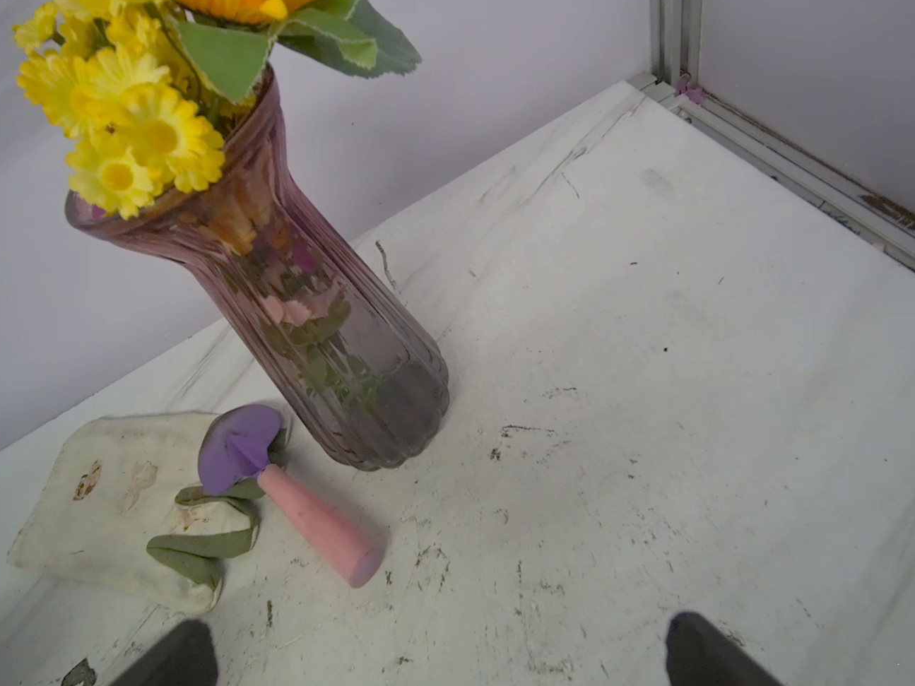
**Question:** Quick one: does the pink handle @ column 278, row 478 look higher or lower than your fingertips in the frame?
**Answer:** In the frame, the pink handle @ column 278, row 478 appears higher than the fingertips.

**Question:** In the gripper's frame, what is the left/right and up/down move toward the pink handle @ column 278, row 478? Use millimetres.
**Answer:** The in-plane displacement from the gripper axis to the pink handle @ column 278, row 478 amounts to 101 mm to the left and 119 mm down.

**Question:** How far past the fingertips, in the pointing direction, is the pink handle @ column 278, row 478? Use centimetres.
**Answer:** Looks like 19.3 cm.

